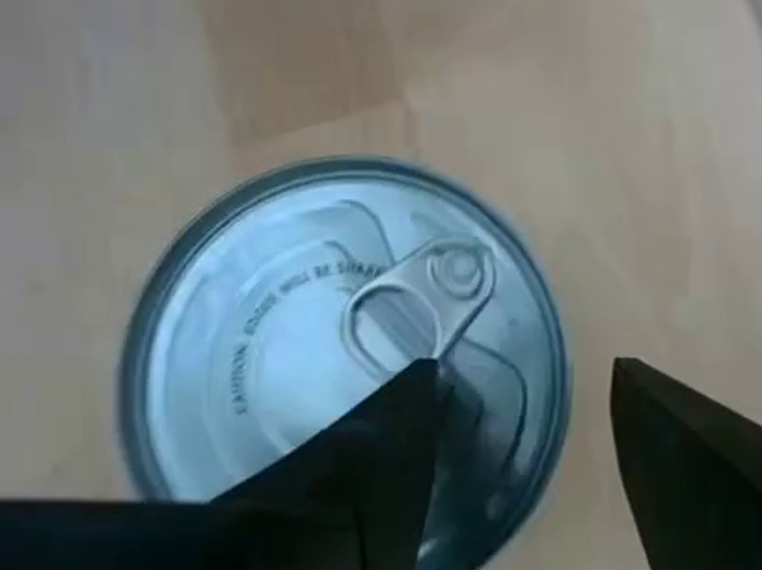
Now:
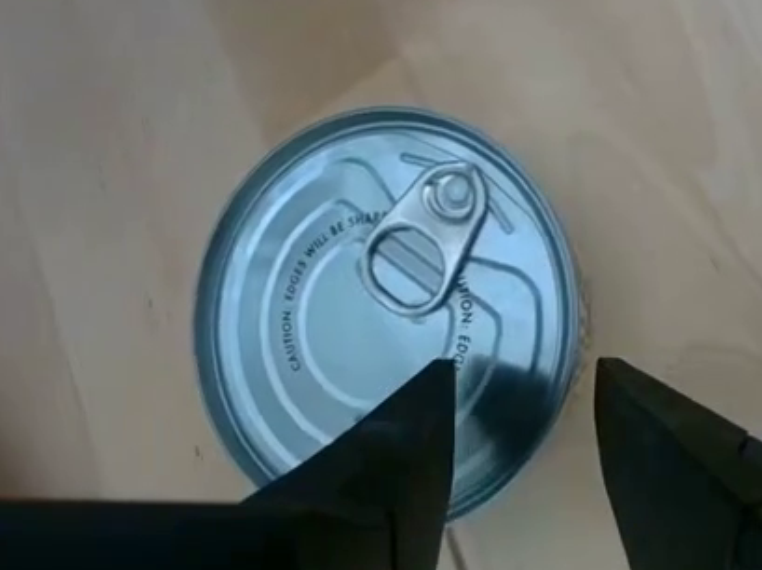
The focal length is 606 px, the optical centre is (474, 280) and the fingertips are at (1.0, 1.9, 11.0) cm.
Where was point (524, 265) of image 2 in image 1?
[516, 358]
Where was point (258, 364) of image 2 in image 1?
[193, 402]
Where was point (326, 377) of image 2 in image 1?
[274, 426]
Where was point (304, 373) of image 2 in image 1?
[249, 418]
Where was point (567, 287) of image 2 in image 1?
[557, 391]
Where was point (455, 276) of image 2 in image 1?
[444, 353]
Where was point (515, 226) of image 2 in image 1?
[515, 317]
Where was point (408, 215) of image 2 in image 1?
[408, 278]
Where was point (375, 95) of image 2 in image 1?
[367, 131]
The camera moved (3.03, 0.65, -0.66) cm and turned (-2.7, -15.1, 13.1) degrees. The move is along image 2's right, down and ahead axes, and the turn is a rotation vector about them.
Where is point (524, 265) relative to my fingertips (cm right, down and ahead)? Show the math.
Same point in image 1: (516, 358)
Lens distortion: small
Corrected for the turn = (516, 358) rotated by (2.7, 15.1, -13.1) degrees = (696, 302)
Disparity in x = 696 − 524 = 172 px
Pixels from centre = 696 − 474 = 222 px
Depth = (focal length × move right − pixels from centre × move ahead) ÷ disparity = (606 × 3.03 − 222 × (-0.66)) ÷ 172 = (1836.18 − (-146.52)) ÷ 172 = 1982.7 ÷ 172 = 11.5 cm
Right of the camera = (x − centre x) × depth ÷ focal length = (524 − 474) × 11.5 ÷ 606 = 0.9 cm
Down from the camera = (y − centre y) × depth ÷ focal length = (265 − 280) × 11.5 ÷ 606 = -0.3 cm
From the fingertips = (right, down, depth) − fingertips = (0.9, -0.3, 11.5) − (1.0, 1.9, 11.0) = (-0.1, -2.2, 0.5) cm
Between the fingers? no
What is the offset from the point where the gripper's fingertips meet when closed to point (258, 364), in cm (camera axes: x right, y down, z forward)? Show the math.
Same point in image 1: (193, 402)
Lens distortion: small
Corrected for the turn = (193, 402) rotated by (2.7, 15.1, -13.1) degrees = (398, 403)
Disparity in x = 398 − 258 = 140 px
Pixels from centre = 398 − 474 = -76 px
Depth = (focal length × move right − pixels from centre × move ahead) ÷ disparity = (606 × 3.03 − (-76) × (-0.66)) ÷ 140 = (1836.18 − 50.16) ÷ 140 = 1786.02 ÷ 140 = 12.8 cm
Right of the camera = (x − centre x) × depth ÷ focal length = (258 − 474) × 12.8 ÷ 606 = -4.6 cm
Down from the camera = (y − centre y) × depth ÷ focal length = (364 − 280) × 12.8 ÷ 606 = 1.8 cm
From the fingertips = (right, down, depth) − fingertips = (-4.6, 1.8, 12.8) − (1.0, 1.9, 11.0) = (-5.6, -0.1, 1.8) cm
Between the fingers? no
